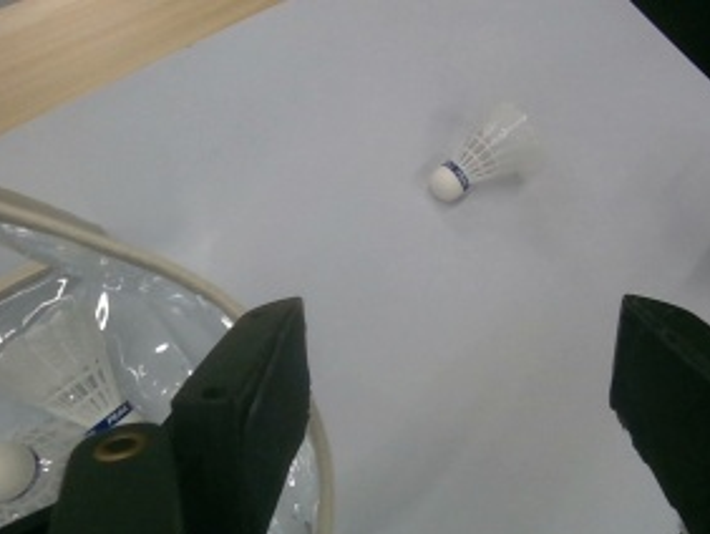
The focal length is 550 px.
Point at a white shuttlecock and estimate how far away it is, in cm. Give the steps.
Pixel: (494, 154)
Opposite edges: (449, 199), (528, 121)
Apparent size = √((528 - 449)² + (199 - 121)²) = 111 px
Physical size ≈ 7.8 cm
Distance from the camera = focal length · physical size / apparent size = 550 · 7.8 / 111 = 38.6 cm
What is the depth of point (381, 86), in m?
0.431
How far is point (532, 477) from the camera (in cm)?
36.9
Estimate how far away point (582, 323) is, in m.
0.417
